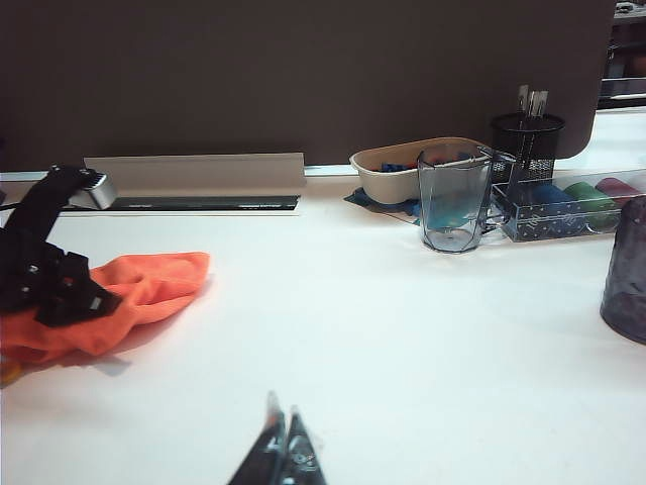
Q: depth of point (282,363)
A: Estimated at 373 mm.
Q: depth of point (253,232)
A: Estimated at 592 mm.
Q: depth of point (97,143)
A: Estimated at 775 mm.
Q: depth of point (453,454)
A: Estimated at 290 mm.
Q: depth of point (569,61)
A: Estimated at 614 mm.
Q: depth of point (38,342)
A: Estimated at 375 mm.
